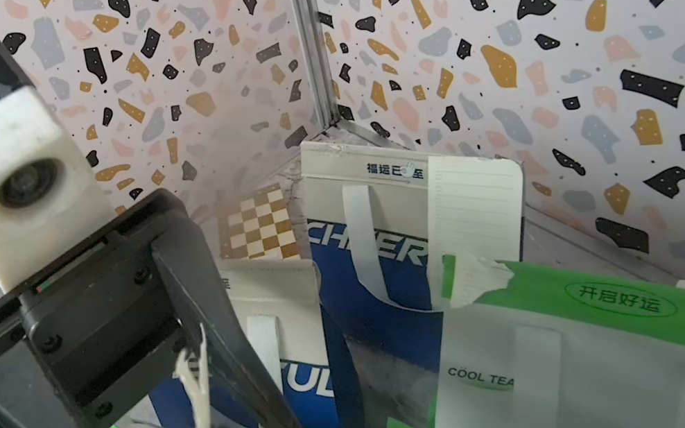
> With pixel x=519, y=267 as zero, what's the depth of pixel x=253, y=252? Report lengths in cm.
36.5
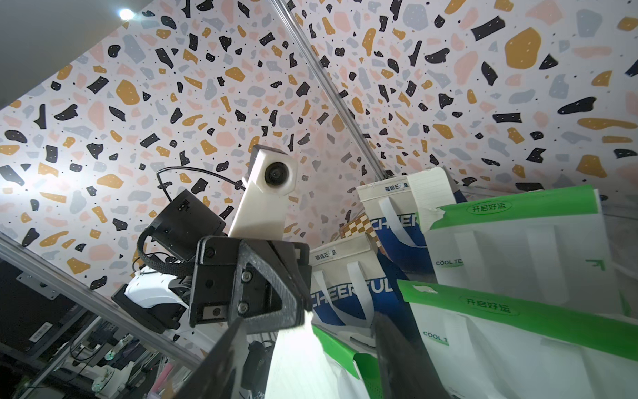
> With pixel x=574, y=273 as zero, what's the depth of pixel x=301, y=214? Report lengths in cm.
65.9
